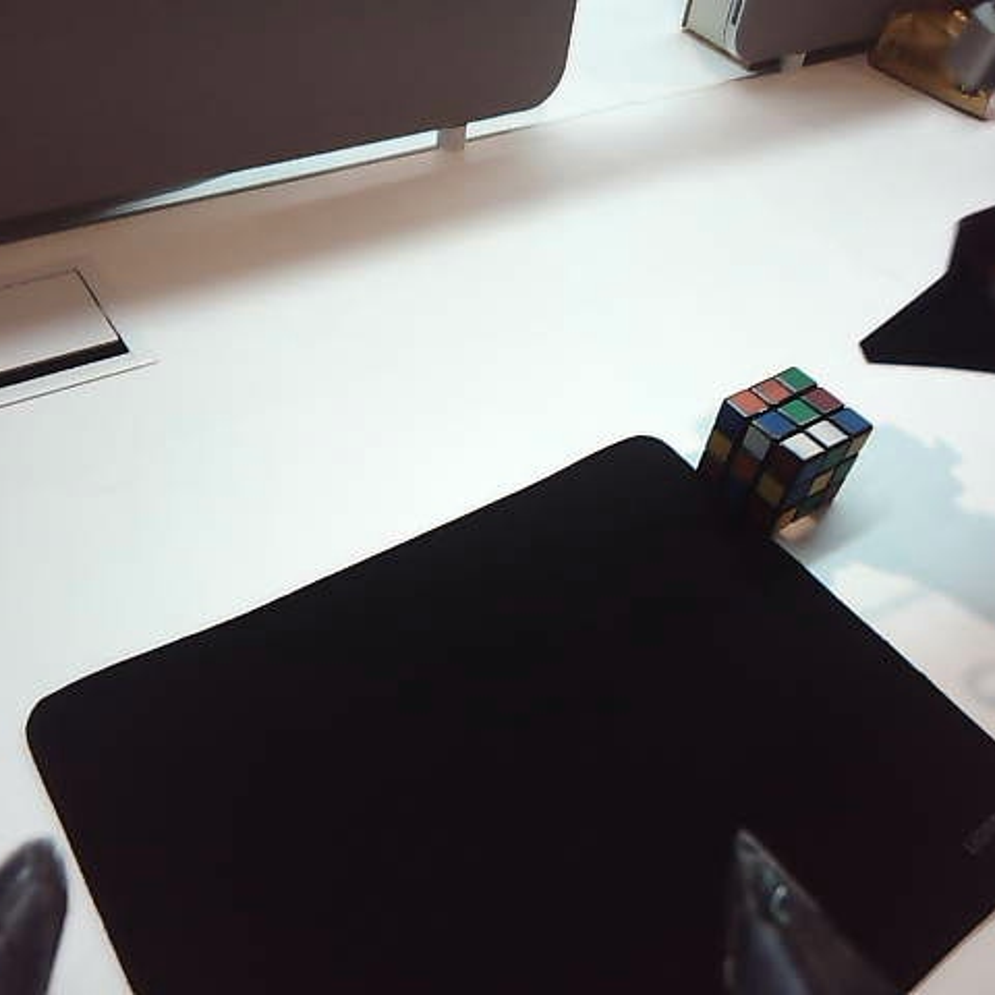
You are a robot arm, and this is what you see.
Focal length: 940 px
> What lateral correction lines the TCP up with the cube at pixel (x=784, y=444) in centimeters?
16.1 centimetres right
> 28 centimetres forward along the gripper axis — would that still leave it short of the cube at pixel (x=784, y=444)?
yes
